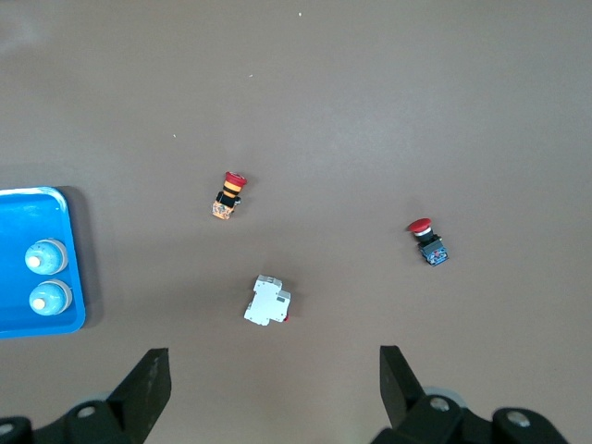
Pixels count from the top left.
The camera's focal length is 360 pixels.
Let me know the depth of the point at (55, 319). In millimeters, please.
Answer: The point at (55, 319) has a depth from the camera of 650 millimeters.
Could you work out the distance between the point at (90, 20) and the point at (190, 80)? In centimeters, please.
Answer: The distance of the point at (90, 20) from the point at (190, 80) is about 19.3 centimeters.
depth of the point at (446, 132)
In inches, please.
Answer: The distance between the lens and the point at (446, 132) is 24.0 inches.
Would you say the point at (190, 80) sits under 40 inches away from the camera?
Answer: yes
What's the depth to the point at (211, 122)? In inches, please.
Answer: Relative to the camera, the point at (211, 122) sits at a depth of 24.2 inches.
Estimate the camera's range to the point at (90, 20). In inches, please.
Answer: Along the camera's viewing axis, the point at (90, 20) is 23.4 inches out.
